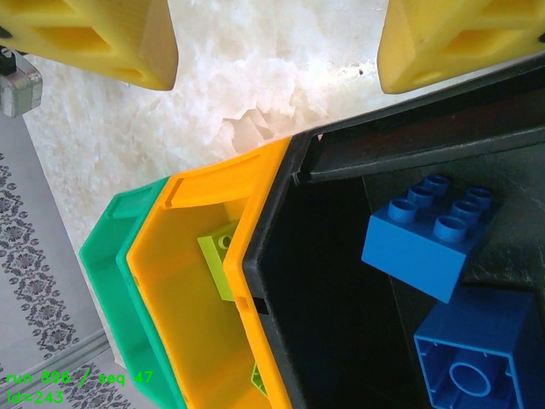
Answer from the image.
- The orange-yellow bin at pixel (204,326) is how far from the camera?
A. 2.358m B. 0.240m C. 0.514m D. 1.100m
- B
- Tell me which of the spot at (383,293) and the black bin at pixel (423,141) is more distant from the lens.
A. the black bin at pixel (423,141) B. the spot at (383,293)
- B
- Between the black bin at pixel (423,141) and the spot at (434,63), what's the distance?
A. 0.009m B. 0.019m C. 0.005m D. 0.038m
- D
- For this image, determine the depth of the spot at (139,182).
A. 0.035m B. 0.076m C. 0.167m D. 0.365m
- D
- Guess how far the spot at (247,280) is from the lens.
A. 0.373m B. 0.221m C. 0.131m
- C
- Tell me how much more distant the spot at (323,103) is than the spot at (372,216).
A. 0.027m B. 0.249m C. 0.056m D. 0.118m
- C
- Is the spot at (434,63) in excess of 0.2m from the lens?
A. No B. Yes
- A
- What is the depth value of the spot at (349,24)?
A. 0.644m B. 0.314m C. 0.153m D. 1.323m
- C
